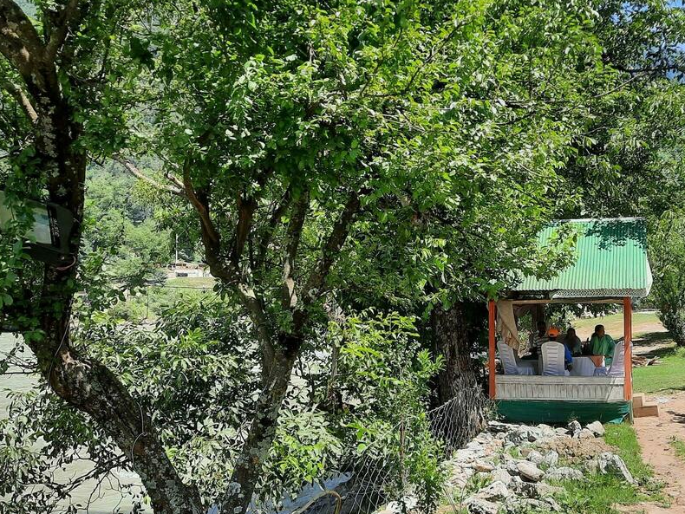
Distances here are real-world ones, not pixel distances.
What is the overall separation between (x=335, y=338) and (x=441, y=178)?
233cm

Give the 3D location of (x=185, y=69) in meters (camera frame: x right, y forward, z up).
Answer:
(-1.07, 5.02, 1.30)

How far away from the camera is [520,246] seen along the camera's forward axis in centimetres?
988

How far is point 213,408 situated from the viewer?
7.66m

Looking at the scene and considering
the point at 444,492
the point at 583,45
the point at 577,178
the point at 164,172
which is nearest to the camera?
the point at 164,172

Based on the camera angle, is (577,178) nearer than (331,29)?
No

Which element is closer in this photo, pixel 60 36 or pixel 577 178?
pixel 60 36

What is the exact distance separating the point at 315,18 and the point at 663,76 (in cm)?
1281

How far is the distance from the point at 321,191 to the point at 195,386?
10.9 ft

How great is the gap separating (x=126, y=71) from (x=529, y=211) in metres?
5.99

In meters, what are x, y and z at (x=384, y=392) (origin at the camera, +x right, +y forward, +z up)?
(0.49, 7.87, -1.53)

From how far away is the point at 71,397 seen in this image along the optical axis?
484 centimetres

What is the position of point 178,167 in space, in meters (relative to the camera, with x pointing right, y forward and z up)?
(-1.15, 5.14, 0.64)

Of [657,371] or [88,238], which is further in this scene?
[657,371]

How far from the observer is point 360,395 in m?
8.03

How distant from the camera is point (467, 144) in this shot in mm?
5978

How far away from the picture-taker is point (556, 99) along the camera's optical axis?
995 cm

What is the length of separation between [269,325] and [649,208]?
12047 millimetres

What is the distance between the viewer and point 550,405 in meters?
12.5

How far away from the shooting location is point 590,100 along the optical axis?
1174cm

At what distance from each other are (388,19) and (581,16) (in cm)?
722

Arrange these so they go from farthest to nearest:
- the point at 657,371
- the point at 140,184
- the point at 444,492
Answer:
the point at 657,371 → the point at 444,492 → the point at 140,184

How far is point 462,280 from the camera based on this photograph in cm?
943
